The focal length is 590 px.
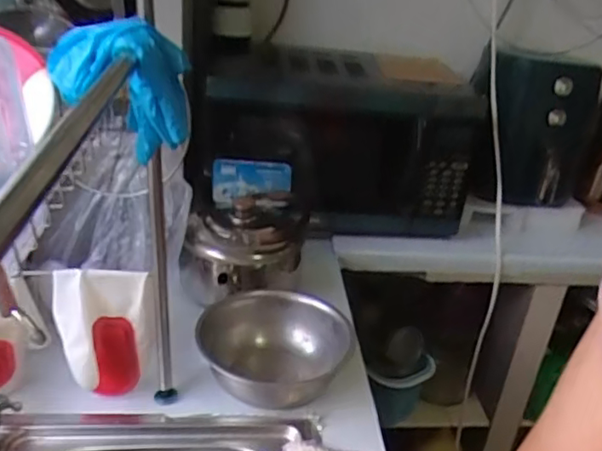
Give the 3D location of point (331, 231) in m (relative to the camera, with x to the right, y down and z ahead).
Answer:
(0.060, 0.011, 1.151)

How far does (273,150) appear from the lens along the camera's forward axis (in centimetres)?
125.9

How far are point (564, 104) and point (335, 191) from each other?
458 mm

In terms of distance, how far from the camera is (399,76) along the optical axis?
3.344ft

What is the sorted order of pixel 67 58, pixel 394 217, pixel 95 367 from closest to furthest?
pixel 67 58
pixel 95 367
pixel 394 217

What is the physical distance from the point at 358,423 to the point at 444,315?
55.7 cm

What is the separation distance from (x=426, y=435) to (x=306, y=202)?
668 mm

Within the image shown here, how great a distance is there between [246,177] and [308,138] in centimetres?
21.6

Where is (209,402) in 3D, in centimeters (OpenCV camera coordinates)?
(-11.5, 22.5, 75.3)

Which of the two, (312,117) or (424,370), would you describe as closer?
(312,117)

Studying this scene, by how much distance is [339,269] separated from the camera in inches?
43.63

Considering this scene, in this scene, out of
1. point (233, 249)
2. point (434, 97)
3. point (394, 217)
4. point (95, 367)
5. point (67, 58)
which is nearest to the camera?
point (67, 58)

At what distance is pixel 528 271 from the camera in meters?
1.15

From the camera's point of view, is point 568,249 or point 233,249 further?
point 568,249

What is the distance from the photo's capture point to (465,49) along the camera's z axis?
114.5 cm

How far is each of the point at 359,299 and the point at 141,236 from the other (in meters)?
0.58

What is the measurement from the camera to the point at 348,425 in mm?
745

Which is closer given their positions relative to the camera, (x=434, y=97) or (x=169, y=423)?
(x=169, y=423)

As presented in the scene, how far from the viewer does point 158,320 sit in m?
0.73

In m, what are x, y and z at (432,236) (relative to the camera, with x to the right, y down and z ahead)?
(0.255, 0.022, 1.137)

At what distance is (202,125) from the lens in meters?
1.01

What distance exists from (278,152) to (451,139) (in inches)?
15.47

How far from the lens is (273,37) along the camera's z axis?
3.740 ft
